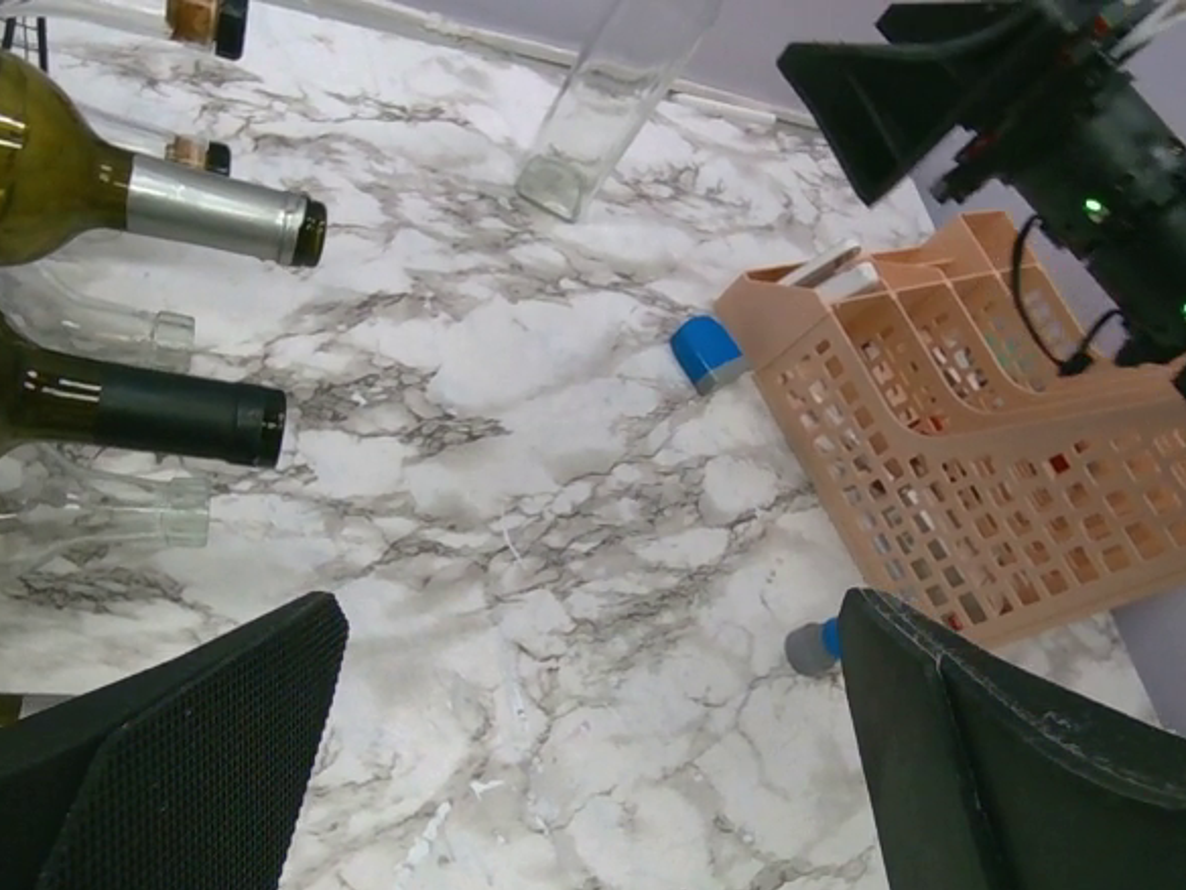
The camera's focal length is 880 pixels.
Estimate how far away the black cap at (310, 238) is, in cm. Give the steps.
True size ~ 2.6 cm
Opposite edges: (304, 267), (318, 202)
Apparent size = sqrt((318 - 304)**2 + (267 - 202)**2) = 66 px
Distance = focal length * true size / apparent size = 880 * 2.6 / 66 = 34.7 cm
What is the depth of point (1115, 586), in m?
0.511
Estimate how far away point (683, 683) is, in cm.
52.9
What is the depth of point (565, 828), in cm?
45.4
